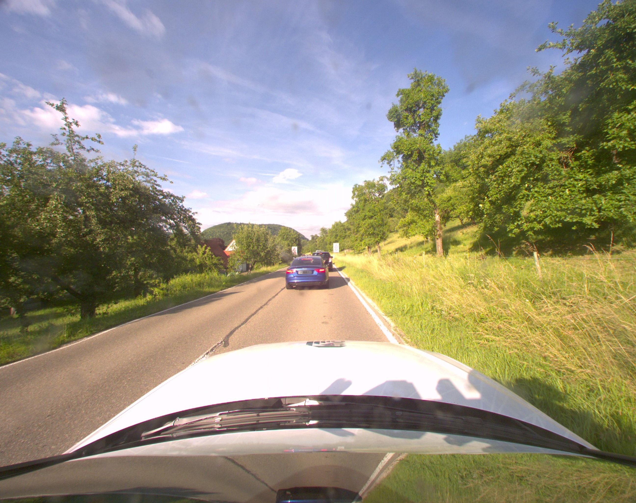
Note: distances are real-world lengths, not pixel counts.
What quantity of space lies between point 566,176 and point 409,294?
566 centimetres

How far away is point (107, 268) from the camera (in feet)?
32.8

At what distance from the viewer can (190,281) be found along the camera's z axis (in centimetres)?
1788

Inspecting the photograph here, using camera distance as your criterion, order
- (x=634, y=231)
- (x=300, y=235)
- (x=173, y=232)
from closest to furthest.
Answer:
(x=634, y=231) < (x=173, y=232) < (x=300, y=235)

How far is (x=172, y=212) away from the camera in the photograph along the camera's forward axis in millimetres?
10918

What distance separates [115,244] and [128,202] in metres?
3.02

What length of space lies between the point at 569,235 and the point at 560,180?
4291 mm

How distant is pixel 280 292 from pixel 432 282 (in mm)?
5601

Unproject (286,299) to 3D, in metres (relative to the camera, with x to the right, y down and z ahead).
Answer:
(-1.19, 1.61, 7.88)

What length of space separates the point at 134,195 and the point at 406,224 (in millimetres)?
21986

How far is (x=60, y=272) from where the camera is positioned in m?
8.61

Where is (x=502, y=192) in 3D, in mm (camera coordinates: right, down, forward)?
(5946, -1879, 7856)

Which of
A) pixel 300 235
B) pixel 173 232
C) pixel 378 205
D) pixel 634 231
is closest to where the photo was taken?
pixel 634 231

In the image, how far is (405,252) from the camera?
27138 mm

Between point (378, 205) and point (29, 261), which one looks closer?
point (29, 261)

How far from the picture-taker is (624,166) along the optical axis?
22.1ft

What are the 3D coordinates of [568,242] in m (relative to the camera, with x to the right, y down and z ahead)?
(9.32, -0.30, 9.00)

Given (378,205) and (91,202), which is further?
(378,205)

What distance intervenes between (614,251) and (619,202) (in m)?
2.04

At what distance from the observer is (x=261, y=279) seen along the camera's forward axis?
15385mm

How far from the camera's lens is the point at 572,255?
7.71 meters

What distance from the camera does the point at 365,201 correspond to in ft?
92.7

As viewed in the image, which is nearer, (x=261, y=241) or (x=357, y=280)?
(x=357, y=280)
